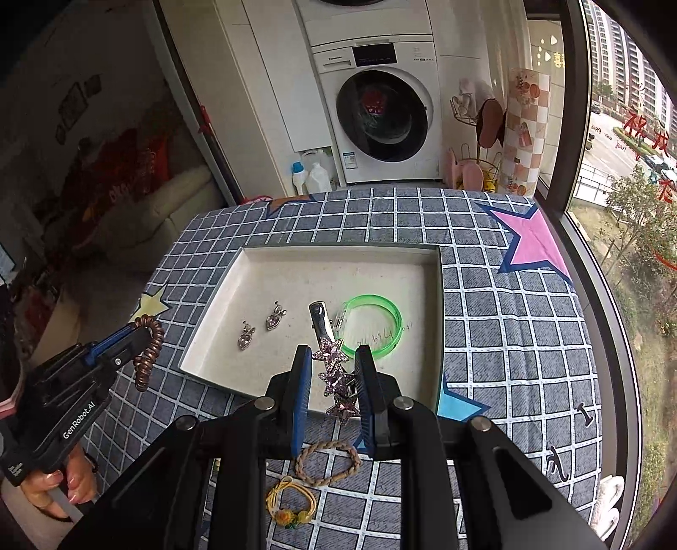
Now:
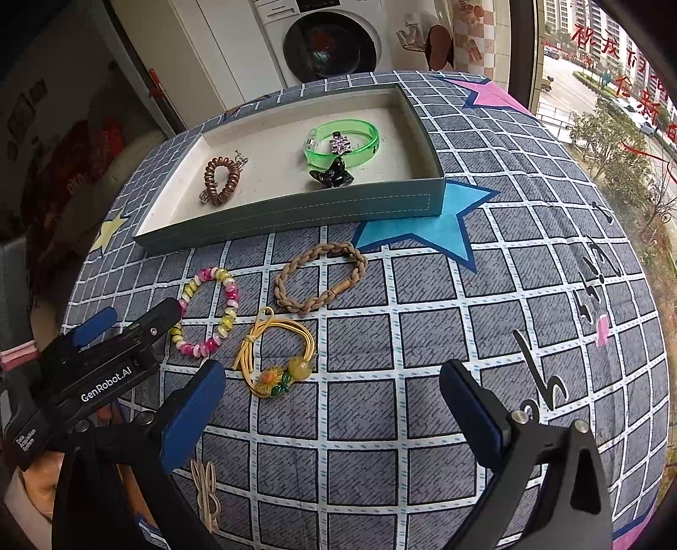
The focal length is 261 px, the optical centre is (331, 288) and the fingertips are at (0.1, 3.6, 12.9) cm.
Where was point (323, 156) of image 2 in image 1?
[347, 350]
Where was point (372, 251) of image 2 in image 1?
[368, 454]
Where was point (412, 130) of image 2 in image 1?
[436, 328]
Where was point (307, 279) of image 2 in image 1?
[319, 461]
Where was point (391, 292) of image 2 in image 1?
[372, 485]
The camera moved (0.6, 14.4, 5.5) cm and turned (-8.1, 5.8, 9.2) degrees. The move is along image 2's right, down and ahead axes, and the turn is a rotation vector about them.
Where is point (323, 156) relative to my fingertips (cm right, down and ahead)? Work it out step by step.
Match in image 1: (347, 350)
Lens distortion: too large to triangulate
Depth by eye ≈ 21.1 cm
Right of the camera ≈ -0.7 cm
Down from the camera ≈ -11.8 cm
Offset = (right, down, depth) − fingertips = (-0.7, -11.8, 21.1) − (0.1, 3.6, 12.9) = (-0.8, -15.4, 8.2) cm
Between the fingers? no
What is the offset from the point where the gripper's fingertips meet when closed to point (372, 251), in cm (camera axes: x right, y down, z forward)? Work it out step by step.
Match in image 1: (368, 454)
Lens distortion: too large to triangulate
Depth by eye ≈ 17.6 cm
Right of the camera = (x − centre x) × depth / focal length = (372 − 331) × 17.6 / 261 = 2.8 cm
Down from the camera = (y − centre y) × depth / focal length = (251 − 288) × 17.6 / 261 = -2.5 cm
Offset = (right, down, depth) − fingertips = (2.8, -2.5, 17.6) − (0.1, 3.6, 12.9) = (2.7, -6.1, 4.7) cm
Between the fingers? no
